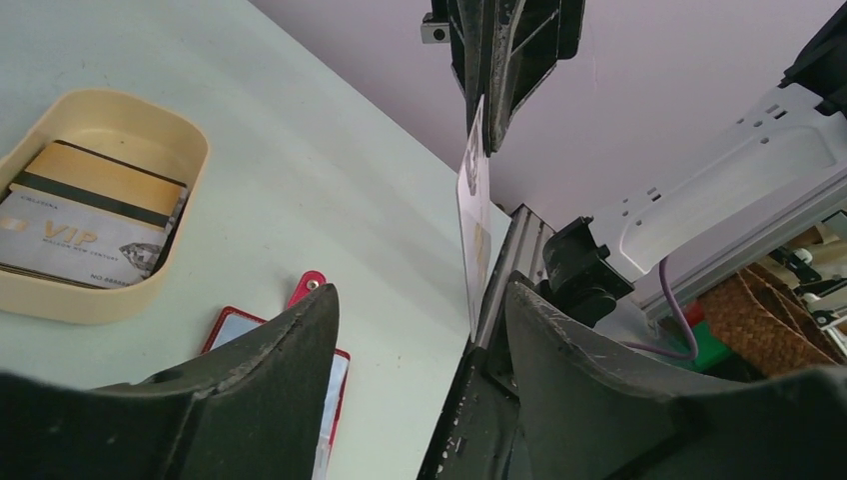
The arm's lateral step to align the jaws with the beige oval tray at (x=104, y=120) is 25.9 cm left.
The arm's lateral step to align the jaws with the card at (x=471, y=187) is 1.7 cm right.
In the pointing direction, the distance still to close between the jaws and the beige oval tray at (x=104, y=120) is 21.5 cm.
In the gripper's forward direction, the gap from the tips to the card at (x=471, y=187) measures 2.4 cm.
